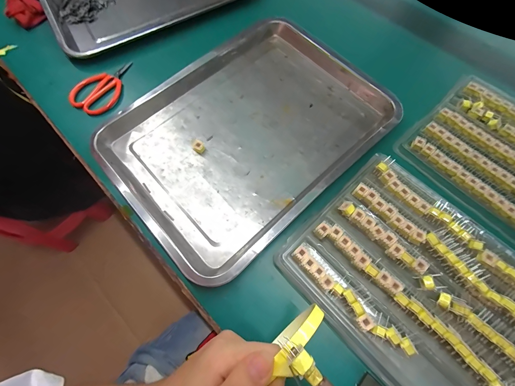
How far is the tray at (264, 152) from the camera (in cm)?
35.4
